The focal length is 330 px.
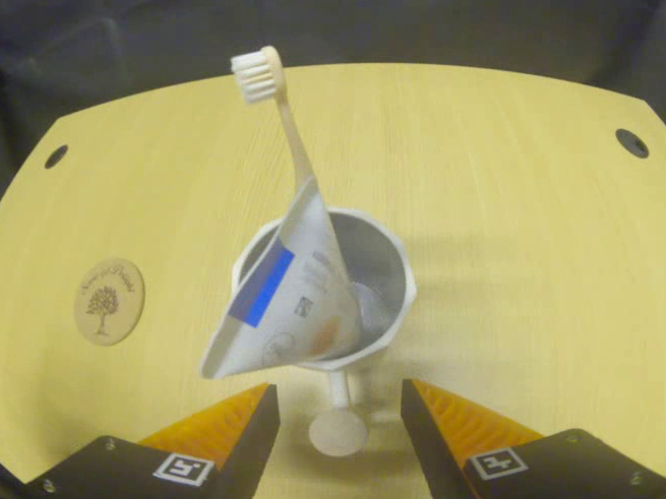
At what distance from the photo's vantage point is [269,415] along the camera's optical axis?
0.427 ft

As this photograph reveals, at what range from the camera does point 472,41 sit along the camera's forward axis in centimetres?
36.1

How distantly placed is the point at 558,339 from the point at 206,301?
0.283 m

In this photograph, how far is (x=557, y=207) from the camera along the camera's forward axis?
25.7cm

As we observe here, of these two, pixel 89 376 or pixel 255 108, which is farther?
pixel 255 108

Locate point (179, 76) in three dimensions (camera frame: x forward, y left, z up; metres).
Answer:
(0.492, 0.297, 0.369)

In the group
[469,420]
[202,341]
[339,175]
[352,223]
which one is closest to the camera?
[469,420]

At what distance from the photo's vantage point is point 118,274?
261 millimetres

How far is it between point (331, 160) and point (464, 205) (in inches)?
5.39

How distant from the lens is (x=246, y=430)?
10.1cm

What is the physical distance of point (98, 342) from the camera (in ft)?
0.749

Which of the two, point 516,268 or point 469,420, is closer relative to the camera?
point 469,420

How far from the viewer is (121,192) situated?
1.057 feet

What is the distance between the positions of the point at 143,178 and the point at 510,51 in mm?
555

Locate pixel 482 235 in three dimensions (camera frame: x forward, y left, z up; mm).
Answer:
(254, -125, 13)

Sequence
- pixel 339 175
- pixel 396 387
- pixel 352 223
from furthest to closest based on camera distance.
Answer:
pixel 339 175 → pixel 396 387 → pixel 352 223

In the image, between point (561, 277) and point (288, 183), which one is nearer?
point (561, 277)

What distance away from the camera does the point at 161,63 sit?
461mm

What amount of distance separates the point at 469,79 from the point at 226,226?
15.46 inches

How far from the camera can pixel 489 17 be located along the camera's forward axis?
31.4 centimetres

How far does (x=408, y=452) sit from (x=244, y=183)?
0.299m

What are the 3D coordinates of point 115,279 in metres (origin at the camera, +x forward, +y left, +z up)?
(0.258, 0.205, -0.035)

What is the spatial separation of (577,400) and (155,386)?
33.2cm
